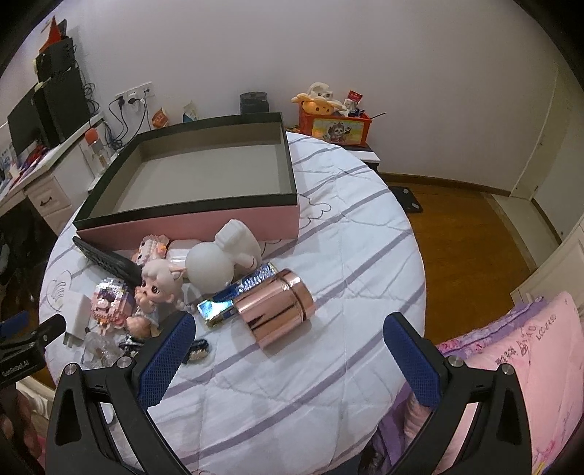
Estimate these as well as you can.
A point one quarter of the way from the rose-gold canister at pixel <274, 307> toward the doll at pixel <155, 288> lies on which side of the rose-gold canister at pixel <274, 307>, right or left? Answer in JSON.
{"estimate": "left"}
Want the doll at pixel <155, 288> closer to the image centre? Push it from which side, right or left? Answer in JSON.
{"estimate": "left"}
